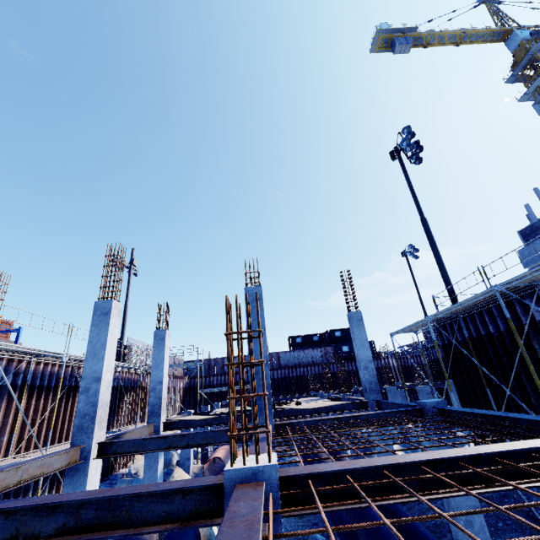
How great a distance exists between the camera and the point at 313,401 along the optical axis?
1512cm

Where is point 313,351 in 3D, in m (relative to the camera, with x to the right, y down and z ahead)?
(6.33, 11.86, 39.31)

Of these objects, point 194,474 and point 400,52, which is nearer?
point 194,474

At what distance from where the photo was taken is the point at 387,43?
146 ft

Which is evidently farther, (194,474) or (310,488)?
(194,474)

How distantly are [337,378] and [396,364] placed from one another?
35.9 feet

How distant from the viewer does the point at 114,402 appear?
18.7 metres

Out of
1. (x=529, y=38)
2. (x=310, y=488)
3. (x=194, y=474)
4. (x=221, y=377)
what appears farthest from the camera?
(x=529, y=38)

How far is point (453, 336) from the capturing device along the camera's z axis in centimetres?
1289

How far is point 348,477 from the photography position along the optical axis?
3.17m

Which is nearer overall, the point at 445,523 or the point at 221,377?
the point at 445,523

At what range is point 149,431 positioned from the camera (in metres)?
11.5

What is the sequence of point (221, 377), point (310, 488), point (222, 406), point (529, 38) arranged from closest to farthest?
point (310, 488), point (222, 406), point (221, 377), point (529, 38)

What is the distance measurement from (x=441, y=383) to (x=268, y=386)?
73.1 feet

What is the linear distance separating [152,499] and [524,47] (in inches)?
2659

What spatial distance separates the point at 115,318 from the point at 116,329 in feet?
1.21

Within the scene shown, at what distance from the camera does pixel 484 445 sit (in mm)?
3457

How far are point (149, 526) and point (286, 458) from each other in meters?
22.8

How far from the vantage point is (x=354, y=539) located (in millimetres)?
6660

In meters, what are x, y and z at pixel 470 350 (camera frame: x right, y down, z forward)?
(8.92, 3.59, 12.02)

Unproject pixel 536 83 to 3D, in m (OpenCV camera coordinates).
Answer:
(39.10, -27.45, 39.66)

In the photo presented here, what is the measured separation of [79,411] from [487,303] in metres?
14.5

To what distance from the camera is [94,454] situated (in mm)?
7434
